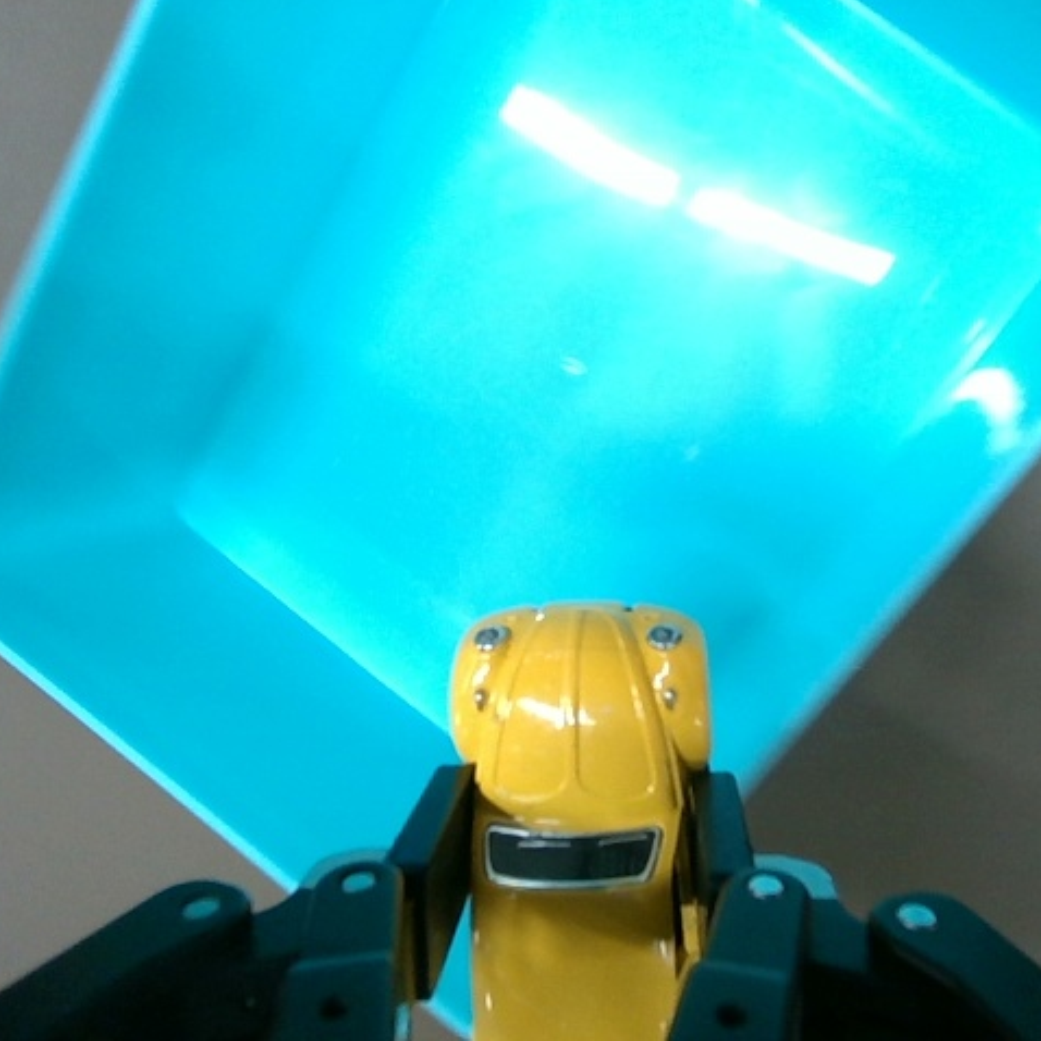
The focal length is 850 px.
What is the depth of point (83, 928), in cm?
41.6
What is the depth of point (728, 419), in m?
0.303
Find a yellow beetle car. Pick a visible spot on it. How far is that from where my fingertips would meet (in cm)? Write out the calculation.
Where the fingertips would meet: at (583, 846), depth ≈ 16.4 cm
Yellow beetle car: at (578, 702), depth ≈ 14.4 cm
Ahead = object depth − fingertip depth = 14.4 − 16.4 = -2.0 cm
Right of the fingertips ≈ 0.0 cm
Down from the fingertips ≈ -3.3 cm
Distance = √(ahead² + right² + down²) = √((-2.0)² + 0.0² + (-3.3)²) = 3.9 cm
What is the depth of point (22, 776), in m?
0.404
